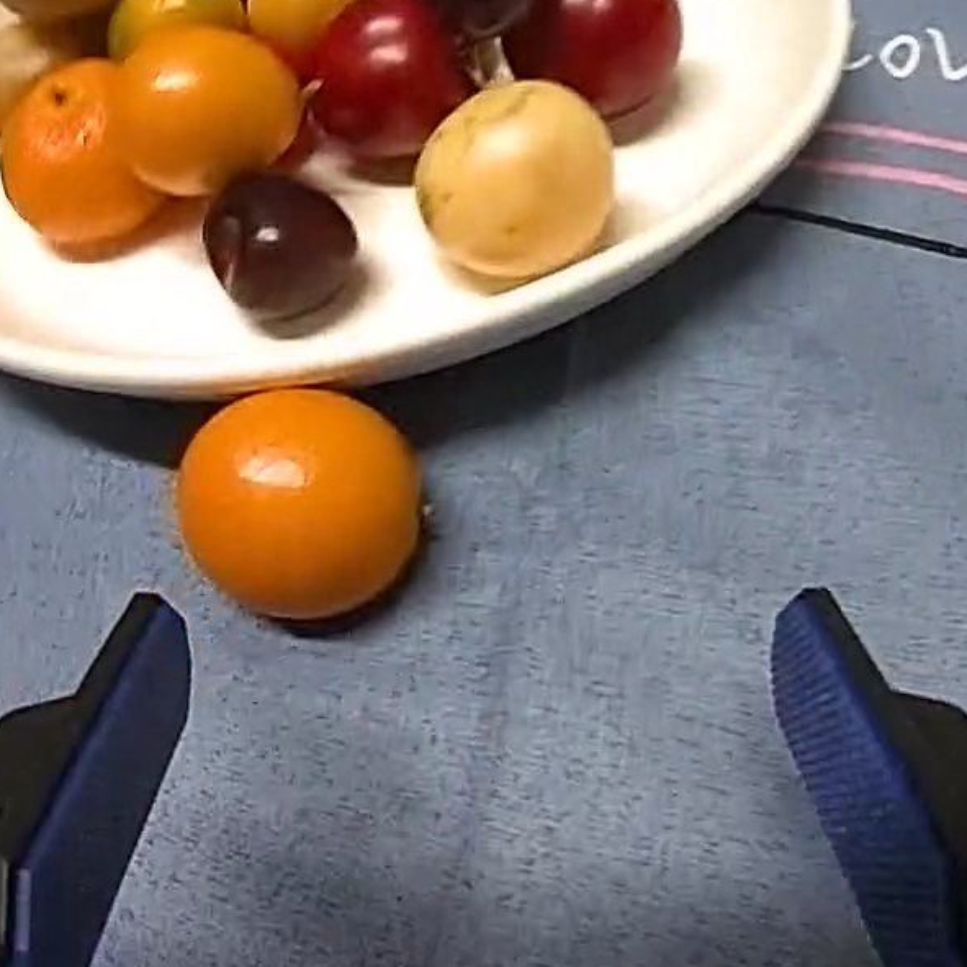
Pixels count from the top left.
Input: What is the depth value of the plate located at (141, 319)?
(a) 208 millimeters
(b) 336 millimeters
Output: a
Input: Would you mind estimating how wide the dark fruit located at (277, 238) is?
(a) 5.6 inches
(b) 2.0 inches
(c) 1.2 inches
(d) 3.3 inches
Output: c
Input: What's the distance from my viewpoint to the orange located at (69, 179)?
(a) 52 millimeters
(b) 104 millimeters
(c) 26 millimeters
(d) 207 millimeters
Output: d
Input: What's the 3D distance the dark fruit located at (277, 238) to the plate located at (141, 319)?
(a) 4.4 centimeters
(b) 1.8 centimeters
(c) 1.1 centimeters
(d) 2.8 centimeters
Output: a
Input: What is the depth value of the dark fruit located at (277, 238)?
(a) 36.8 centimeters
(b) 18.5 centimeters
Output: b
